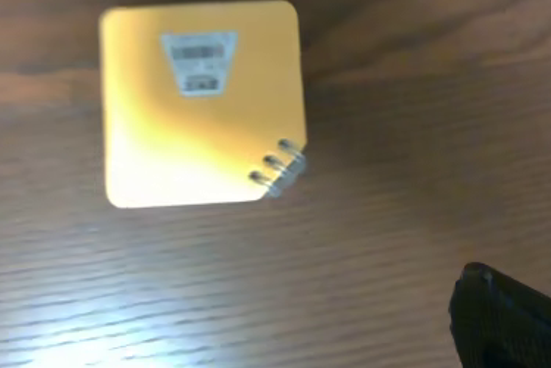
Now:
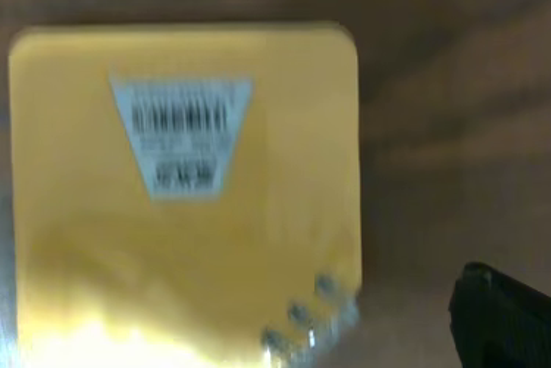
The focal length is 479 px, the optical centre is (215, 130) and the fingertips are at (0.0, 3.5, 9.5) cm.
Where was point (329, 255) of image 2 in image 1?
[286, 126]
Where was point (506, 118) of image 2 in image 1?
[392, 54]
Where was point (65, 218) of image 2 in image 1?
[136, 107]
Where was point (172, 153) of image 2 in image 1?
[193, 71]
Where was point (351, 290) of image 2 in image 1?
[301, 147]
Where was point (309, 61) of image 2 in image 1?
[269, 19]
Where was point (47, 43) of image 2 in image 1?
[124, 13]
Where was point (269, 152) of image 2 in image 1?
[249, 70]
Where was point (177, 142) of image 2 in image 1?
[196, 65]
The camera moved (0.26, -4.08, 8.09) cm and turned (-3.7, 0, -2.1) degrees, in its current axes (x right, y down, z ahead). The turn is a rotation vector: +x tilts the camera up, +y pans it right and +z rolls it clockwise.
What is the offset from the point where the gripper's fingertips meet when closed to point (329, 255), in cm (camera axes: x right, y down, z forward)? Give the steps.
Match in image 1: (286, 126)
Lens distortion: small
With the camera's turn undone = (286, 126) rotated by (3.7, 0, 2.1) degrees = (287, 98)
Disparity in y = 98 − 255 = -157 px
Pixels from centre = 98 − 130 = -32 px
Depth = (focal length × move down − pixels from centre × move ahead) ÷ disparity = (479 × (-4.08) − (-32) × 8.09) ÷ (-157) = (-1954.32 − (-258.88)) ÷ (-157) = -1695.44 ÷ (-157) = 10.8 cm
Right of the camera = (x − centre x) × depth ÷ focal length = (329 − 215) × 10.8 ÷ 479 = 2.6 cm
Down from the camera = (y − centre y) × depth ÷ focal length = (255 − 130) × 10.8 ÷ 479 = 2.8 cm
Offset = (right, down, depth) − fingertips = (2.6, 2.8, 10.8) − (0.0, 3.5, 9.5) = (2.6, -0.7, 1.3) cm
Would closing now pinch that exact spot? maybe
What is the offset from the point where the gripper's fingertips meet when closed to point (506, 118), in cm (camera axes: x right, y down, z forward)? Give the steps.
Match in image 1: (392, 54)
Lens distortion: small
With the camera's turn undone = (392, 54) rotated by (3.7, 0, 2.1) degrees = (397, 29)
Disparity in x = 397 − 506 = -109 px
Pixels from centre = 397 − 215 = 182 px
Depth = (focal length × move right − pixels from centre × move ahead) ÷ disparity = (479 × 0.26 − 182 × 8.09) ÷ (-109) = (124.54 − 1472.38) ÷ (-109) = -1347.84 ÷ (-109) = 12.4 cm
Right of the camera = (x − centre x) × depth ÷ focal length = (506 − 215) × 12.4 ÷ 479 = 7.5 cm
Down from the camera = (y − centre y) × depth ÷ focal length = (118 − 130) × 12.4 ÷ 479 = -0.3 cm
Offset = (right, down, depth) − fingertips = (7.5, -0.3, 12.4) − (0.0, 3.5, 9.5) = (7.5, -3.8, 2.9) cm
Would closing now pinch that exact spot? no
